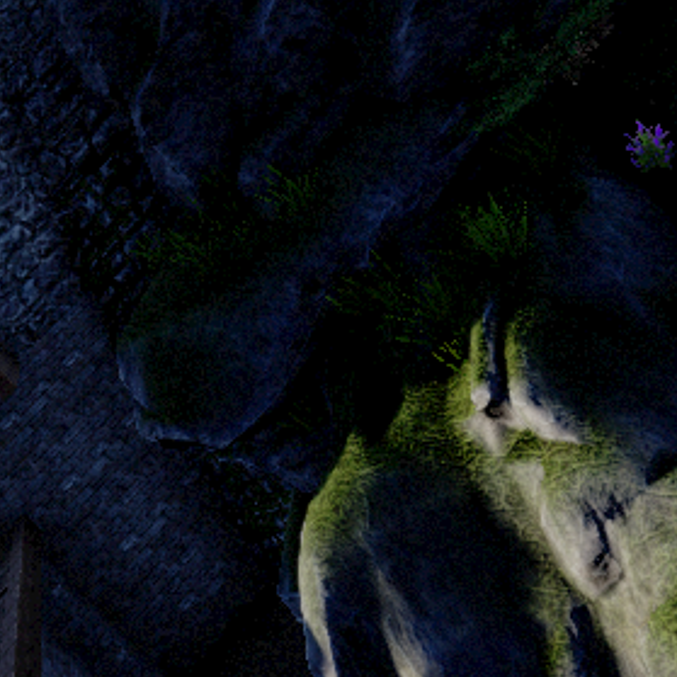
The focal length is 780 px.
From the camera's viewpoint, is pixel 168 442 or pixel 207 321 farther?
pixel 168 442

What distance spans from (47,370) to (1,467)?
179 centimetres

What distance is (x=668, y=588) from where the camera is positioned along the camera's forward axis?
6.75 meters

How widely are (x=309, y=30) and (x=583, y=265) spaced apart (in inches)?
193

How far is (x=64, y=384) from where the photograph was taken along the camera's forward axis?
13.3 meters

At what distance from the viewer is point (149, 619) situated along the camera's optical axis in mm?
14210

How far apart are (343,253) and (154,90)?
3826mm

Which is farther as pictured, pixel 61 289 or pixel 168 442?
pixel 61 289

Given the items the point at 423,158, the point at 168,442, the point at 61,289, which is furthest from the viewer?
the point at 61,289

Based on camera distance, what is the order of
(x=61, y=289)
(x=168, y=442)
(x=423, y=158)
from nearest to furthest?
1. (x=423, y=158)
2. (x=168, y=442)
3. (x=61, y=289)

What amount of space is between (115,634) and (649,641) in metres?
9.41

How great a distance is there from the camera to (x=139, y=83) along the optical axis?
10573 millimetres

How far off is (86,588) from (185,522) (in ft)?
6.60

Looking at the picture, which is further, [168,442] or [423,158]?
[168,442]

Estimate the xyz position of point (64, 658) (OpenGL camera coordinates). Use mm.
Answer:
(-4221, -4754, -12144)

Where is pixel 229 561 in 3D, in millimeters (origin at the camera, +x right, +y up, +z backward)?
(-2083, -3874, -14683)

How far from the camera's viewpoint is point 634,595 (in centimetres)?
716

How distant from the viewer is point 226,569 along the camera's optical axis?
14.7m

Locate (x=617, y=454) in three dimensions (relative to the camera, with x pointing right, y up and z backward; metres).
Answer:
(2.17, -0.86, -7.21)

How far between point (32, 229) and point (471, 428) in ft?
28.6

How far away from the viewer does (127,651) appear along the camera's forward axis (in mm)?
13343

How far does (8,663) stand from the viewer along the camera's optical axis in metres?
8.44

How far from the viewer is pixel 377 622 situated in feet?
25.1
